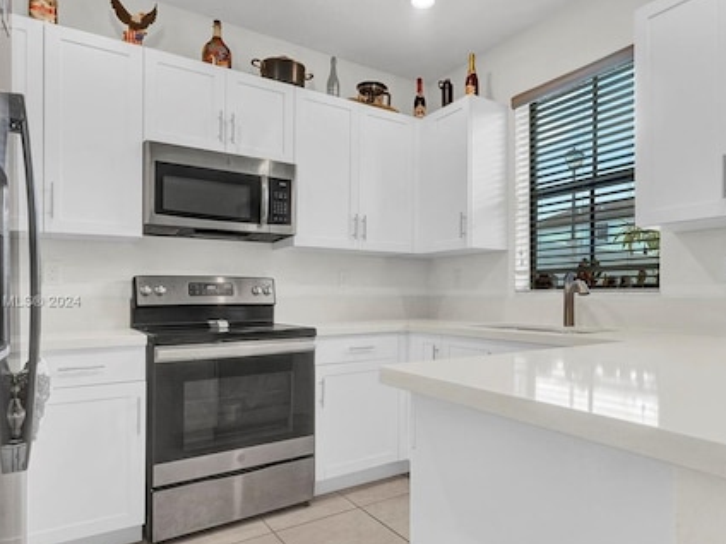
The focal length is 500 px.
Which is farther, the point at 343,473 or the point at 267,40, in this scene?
the point at 267,40

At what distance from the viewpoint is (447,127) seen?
3.36m

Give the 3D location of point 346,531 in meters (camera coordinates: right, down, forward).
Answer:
(-0.07, 1.26, 2.36)

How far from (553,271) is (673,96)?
1.25 meters

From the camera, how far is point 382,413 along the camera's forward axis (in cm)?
300

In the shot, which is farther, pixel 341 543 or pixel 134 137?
pixel 134 137

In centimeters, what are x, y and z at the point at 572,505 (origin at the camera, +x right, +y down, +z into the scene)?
(35, 39, 78)

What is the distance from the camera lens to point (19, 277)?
1.40 metres

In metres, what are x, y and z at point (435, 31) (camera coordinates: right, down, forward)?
(0.48, -1.53, 3.28)

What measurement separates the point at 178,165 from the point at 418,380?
2.20 m

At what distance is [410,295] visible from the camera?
3.92m

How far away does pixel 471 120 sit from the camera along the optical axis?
3192 mm

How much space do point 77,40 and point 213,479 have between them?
7.14 feet

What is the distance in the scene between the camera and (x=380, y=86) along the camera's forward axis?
357 cm

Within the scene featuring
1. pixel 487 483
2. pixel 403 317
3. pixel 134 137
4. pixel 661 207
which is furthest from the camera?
pixel 403 317

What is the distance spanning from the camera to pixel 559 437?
0.83m

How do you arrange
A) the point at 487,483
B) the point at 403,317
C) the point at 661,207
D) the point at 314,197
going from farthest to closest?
1. the point at 403,317
2. the point at 314,197
3. the point at 661,207
4. the point at 487,483

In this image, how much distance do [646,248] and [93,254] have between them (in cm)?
290

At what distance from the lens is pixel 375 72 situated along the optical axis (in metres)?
3.91

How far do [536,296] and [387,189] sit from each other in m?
1.24

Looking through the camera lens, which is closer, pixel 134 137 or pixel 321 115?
pixel 134 137

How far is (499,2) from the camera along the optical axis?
2926 millimetres

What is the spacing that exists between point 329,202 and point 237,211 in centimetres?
60
